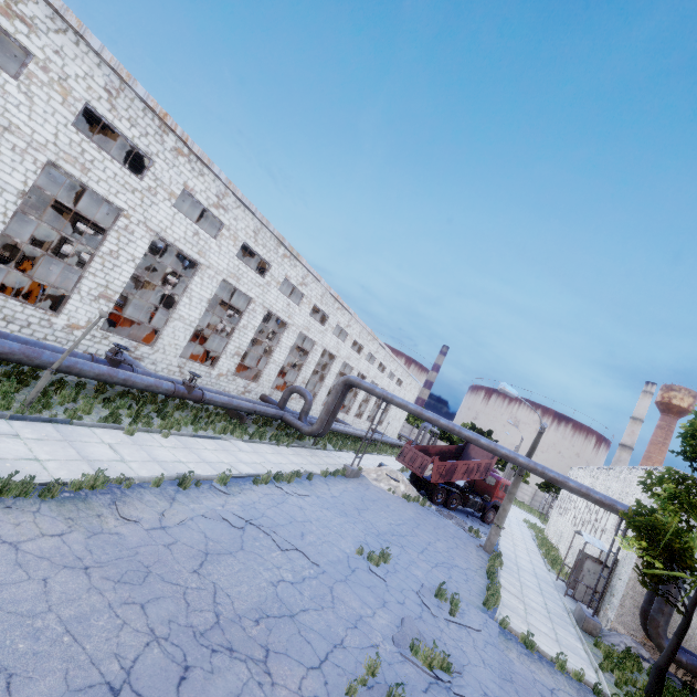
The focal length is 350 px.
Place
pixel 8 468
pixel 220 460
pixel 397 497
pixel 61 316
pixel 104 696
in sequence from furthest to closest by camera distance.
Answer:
1. pixel 397 497
2. pixel 61 316
3. pixel 220 460
4. pixel 8 468
5. pixel 104 696

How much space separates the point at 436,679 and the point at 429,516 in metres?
14.1

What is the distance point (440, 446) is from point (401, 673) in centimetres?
2196

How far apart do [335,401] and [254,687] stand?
16792 millimetres

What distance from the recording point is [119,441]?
1058 centimetres

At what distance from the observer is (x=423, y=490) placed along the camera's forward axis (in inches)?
1103

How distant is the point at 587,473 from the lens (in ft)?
103

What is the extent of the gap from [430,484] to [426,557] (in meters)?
11.5

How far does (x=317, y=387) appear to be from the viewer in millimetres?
35416

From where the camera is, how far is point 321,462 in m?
20.6

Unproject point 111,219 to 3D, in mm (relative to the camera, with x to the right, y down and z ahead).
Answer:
(-20050, -10920, 29953)

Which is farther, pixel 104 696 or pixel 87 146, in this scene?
pixel 87 146

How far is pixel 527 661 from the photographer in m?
9.66

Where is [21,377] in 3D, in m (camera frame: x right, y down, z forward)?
(-10.69, 0.94, 11.61)

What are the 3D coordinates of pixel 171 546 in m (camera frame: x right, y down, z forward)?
(-3.57, 3.99, 7.16)

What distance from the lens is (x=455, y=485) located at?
86.1 ft

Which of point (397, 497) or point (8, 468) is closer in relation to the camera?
point (8, 468)

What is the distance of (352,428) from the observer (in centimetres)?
3602

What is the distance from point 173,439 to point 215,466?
2012 mm

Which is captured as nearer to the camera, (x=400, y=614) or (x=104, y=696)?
(x=104, y=696)

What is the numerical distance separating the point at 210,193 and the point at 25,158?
726 cm

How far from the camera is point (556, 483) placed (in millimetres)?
16244

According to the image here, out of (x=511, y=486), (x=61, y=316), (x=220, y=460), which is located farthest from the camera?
(x=511, y=486)
